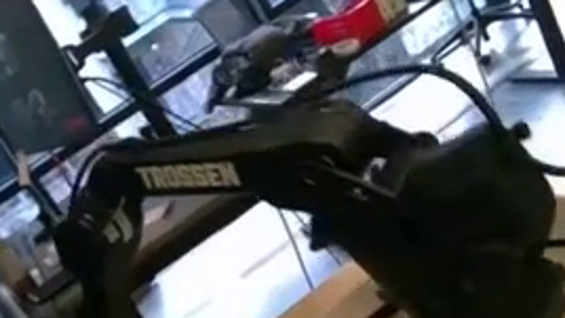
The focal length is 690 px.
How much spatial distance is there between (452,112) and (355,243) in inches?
125.93

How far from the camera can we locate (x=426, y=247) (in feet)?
1.468

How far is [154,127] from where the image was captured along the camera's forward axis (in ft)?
5.391

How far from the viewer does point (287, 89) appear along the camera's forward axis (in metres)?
2.703

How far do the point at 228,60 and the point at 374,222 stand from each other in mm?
2724

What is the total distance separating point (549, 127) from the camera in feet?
10.227

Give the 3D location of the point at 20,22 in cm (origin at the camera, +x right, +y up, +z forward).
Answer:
(-46.4, 24.1, 119.1)

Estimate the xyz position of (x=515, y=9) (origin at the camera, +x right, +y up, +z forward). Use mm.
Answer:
(1191, 763, 3830)

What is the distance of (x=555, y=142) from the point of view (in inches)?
117.00

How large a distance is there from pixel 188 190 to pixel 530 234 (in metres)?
0.233

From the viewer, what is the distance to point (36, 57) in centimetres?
120.6

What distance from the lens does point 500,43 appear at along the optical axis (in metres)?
3.956

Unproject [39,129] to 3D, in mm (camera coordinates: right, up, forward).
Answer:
(-489, 60, 1339)

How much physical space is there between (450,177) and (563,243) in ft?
0.538

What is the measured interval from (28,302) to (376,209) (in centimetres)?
115.5

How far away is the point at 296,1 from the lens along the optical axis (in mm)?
4062

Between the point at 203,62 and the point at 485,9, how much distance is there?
59.98 inches

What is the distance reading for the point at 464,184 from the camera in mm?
427
